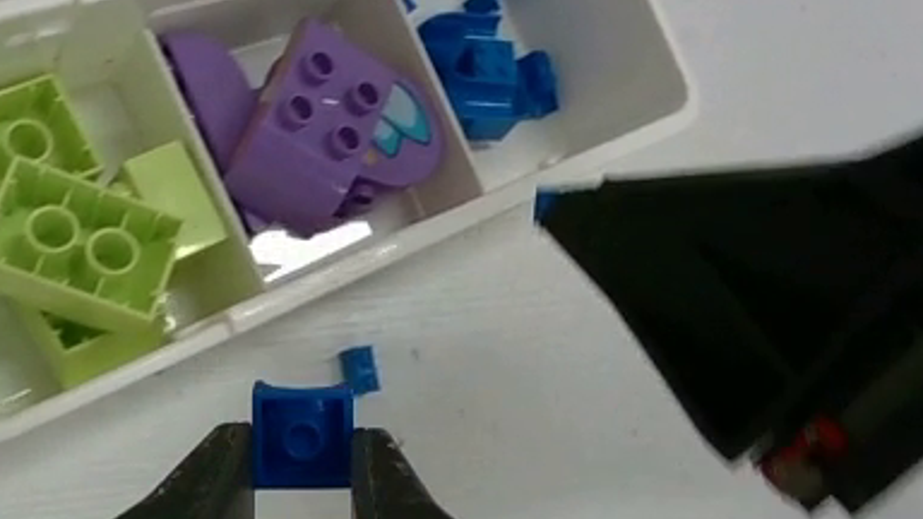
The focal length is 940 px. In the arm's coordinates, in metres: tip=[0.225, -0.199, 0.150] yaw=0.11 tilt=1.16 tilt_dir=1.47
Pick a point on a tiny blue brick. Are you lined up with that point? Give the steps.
Tiny blue brick: pixel (304, 426)
Where the gripper would land if lowered straight down: (317, 447)
Offset right in the picture ≈ -0.003 m
Offset up in the picture ≈ 0.003 m
Picture right, in the arm's axes = (cos(yaw), sin(yaw)) = (cos(0.11), sin(0.11)) = (0.994, 0.110)
Picture up, in the arm's axes = (-sin(yaw), cos(yaw)) = (-0.110, 0.994)
Move = offset right · picture right + offset up · picture up = -0.003 · (0.994, 0.110) + 0.003 · (-0.110, 0.994) = (-0.003, 0.003) m
Target = tip + move = (0.225, -0.199) + (-0.003, 0.003) = (0.222, -0.196) m
Distance to move = √((-0.003)² + 0.003²) = 0.004 m
Lined up (within 0.02 m)? 0.004 < 0.02, so yes
